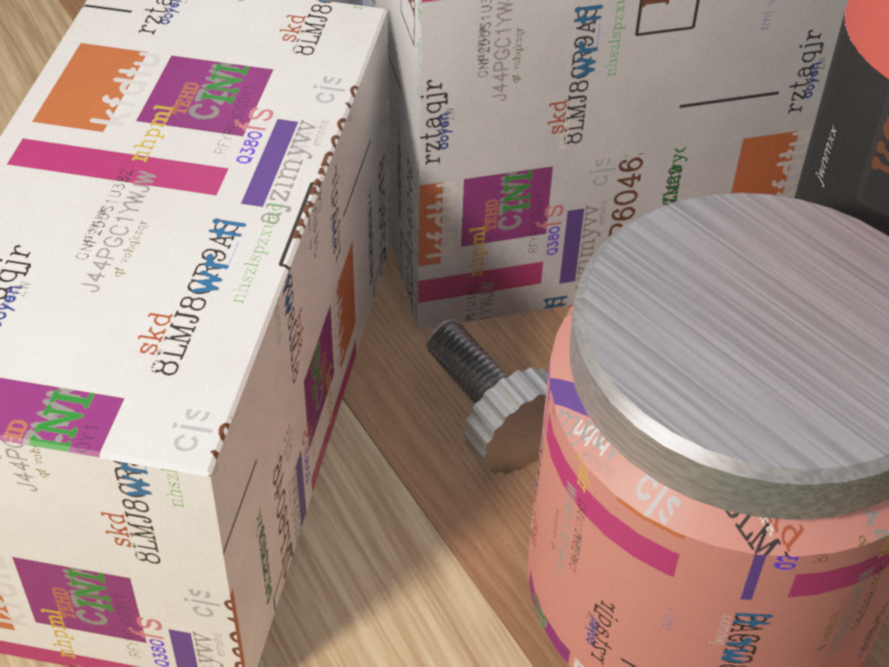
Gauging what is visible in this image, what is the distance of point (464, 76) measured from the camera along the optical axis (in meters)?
0.35

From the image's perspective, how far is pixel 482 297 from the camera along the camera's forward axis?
408mm

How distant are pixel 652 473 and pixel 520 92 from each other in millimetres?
123

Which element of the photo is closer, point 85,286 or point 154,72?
point 85,286

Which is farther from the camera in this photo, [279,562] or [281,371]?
[279,562]

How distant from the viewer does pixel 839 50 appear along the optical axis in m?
0.33

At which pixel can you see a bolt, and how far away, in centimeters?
(496, 399), 36.0 centimeters

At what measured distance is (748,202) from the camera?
30.7cm

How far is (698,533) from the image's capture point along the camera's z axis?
27.1 cm

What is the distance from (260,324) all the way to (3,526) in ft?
0.22

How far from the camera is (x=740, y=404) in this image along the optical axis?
10.55 inches

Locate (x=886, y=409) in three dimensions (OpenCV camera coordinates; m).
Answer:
(0.083, 0.014, 0.268)

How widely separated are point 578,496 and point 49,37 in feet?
1.00

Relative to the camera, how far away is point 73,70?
0.35m

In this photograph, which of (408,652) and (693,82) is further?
(693,82)

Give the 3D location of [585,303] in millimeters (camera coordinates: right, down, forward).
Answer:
(28, -6, 285)

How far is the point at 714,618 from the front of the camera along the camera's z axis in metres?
0.29

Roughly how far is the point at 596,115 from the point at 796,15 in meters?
0.06
